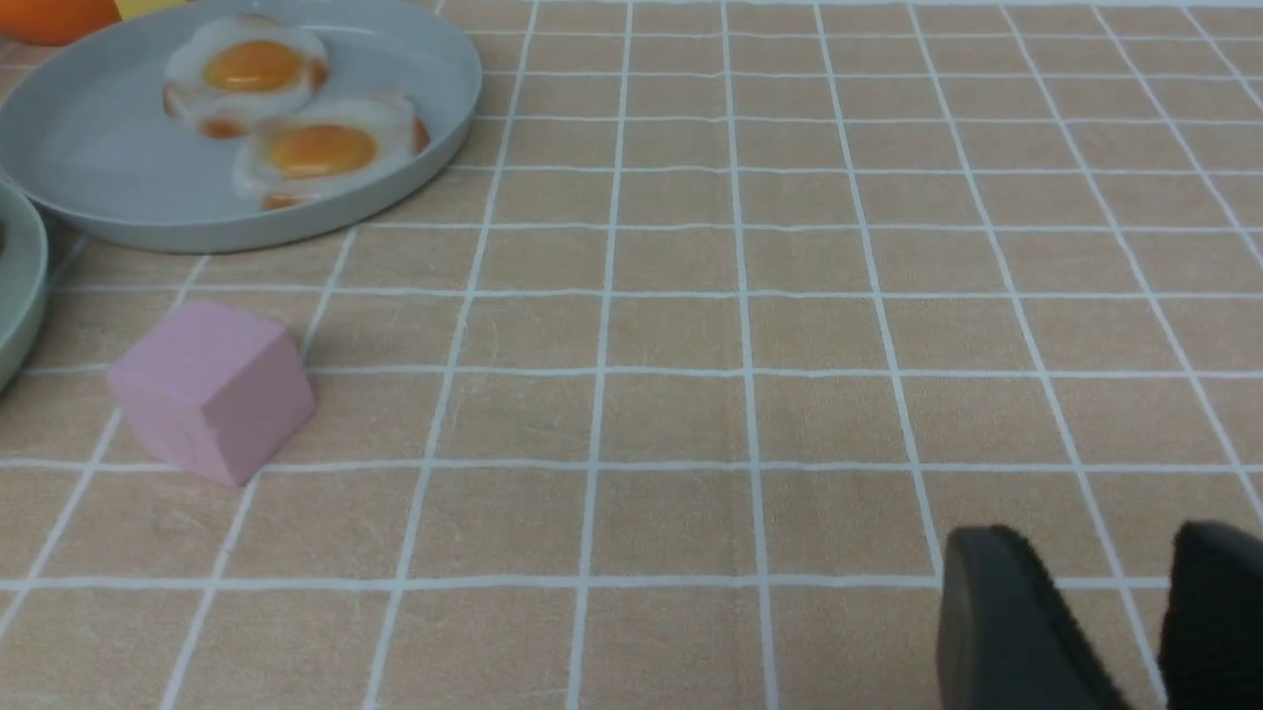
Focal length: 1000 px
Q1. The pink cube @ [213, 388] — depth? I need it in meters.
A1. It's roughly 0.265 meters from the lens.

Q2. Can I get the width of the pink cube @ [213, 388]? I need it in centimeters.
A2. 5.4 centimeters or so.

